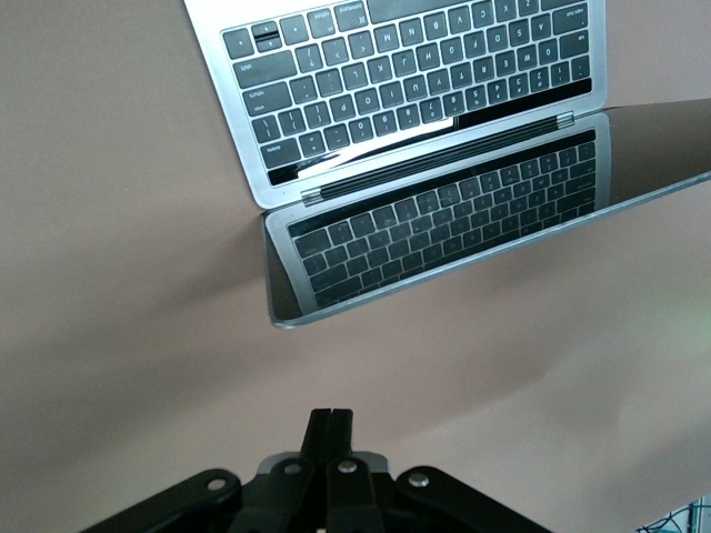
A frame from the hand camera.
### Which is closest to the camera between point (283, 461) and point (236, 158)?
point (283, 461)

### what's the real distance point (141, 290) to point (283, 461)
250 millimeters

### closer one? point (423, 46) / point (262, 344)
point (423, 46)

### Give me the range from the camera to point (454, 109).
329 millimeters

